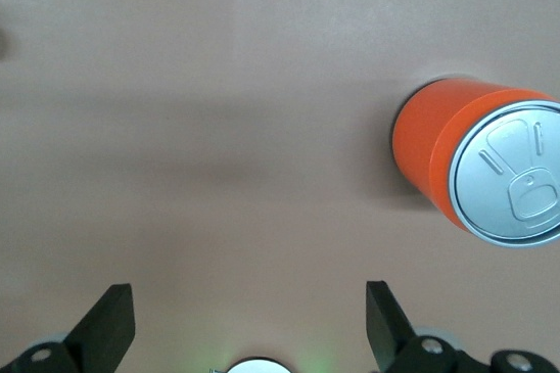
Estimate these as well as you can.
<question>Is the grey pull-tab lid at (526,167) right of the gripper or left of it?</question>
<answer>Looks like right.</answer>
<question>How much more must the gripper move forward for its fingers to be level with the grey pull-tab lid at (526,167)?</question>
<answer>Approx. 25.1 cm.</answer>
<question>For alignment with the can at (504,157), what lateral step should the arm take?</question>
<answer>About 25.4 cm to the right, I think.</answer>
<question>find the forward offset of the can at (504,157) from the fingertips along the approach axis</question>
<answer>Roughly 25.2 cm.</answer>
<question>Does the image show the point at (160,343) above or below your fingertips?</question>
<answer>In the image, the point at (160,343) is below the fingertips.</answer>
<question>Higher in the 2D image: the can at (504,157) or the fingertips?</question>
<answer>The can at (504,157) is higher in the 2D image.</answer>
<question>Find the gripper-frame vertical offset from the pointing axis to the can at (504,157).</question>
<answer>Shift 1.5 cm up to line up.</answer>
